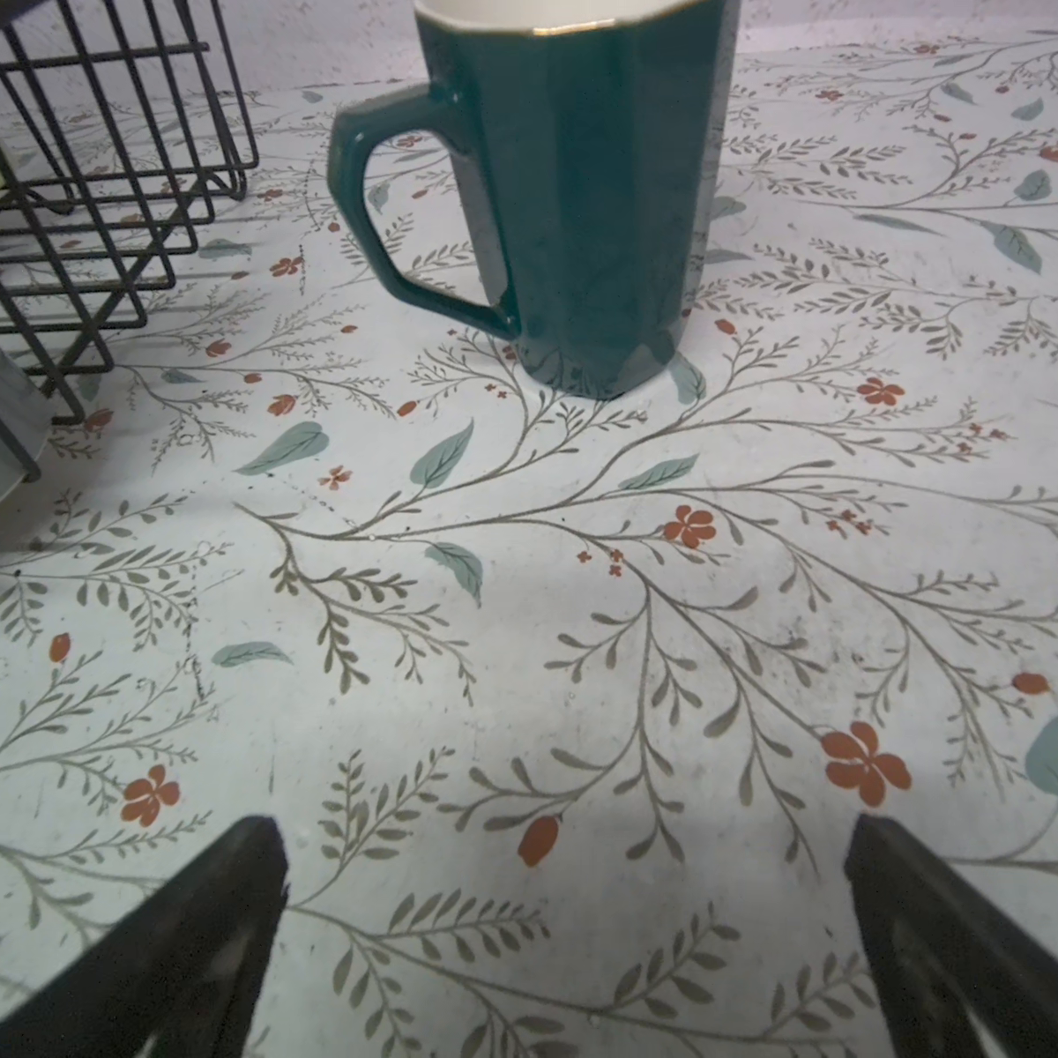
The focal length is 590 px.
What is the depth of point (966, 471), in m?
0.190
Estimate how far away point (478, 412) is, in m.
0.226
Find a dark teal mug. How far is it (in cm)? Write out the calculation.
Pixel: (599, 182)
Opposite edges: (327, 152), (711, 206)
Size in pixels = √((711 − 327)² + (206 − 152)²) = 388 px
Real size ≈ 10.5 cm
Depth = focal length × real size ÷ size in pixels = 590 × 10.5 ÷ 388 = 16.0 cm
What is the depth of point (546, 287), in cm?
17.9
